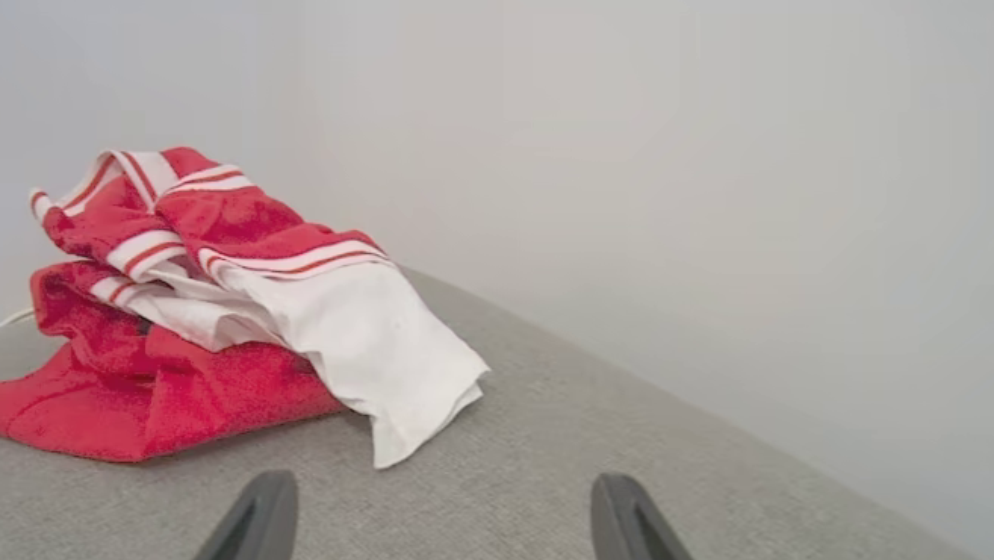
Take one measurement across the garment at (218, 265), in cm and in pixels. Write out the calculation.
Physical size: about 23.1 cm
Endpoints: (78, 186), (466, 404)
Apparent size = sqrt((466 - 78)^2 + (404 - 186)^2) = 445 px
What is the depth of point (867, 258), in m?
0.47
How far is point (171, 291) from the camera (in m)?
0.34
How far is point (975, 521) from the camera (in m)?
0.46
